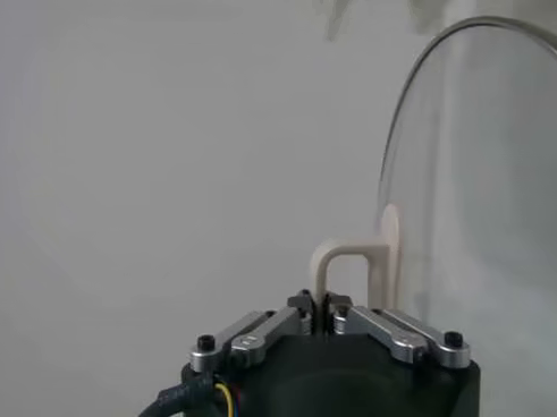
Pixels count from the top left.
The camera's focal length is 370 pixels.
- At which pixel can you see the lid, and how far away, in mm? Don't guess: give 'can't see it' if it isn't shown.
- (522, 193), 314mm
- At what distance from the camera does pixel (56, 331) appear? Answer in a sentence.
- The depth is 574mm.
